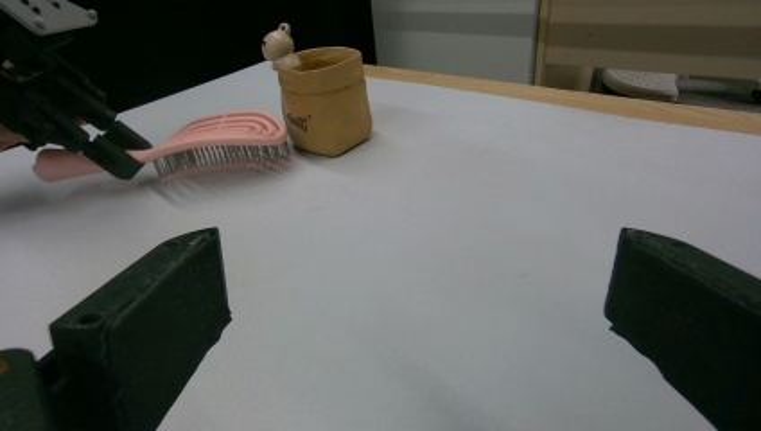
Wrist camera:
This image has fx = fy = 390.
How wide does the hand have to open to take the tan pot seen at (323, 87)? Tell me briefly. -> 7.5 centimeters or so.
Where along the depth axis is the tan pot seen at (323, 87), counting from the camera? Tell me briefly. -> Looks like 31.0 centimeters.
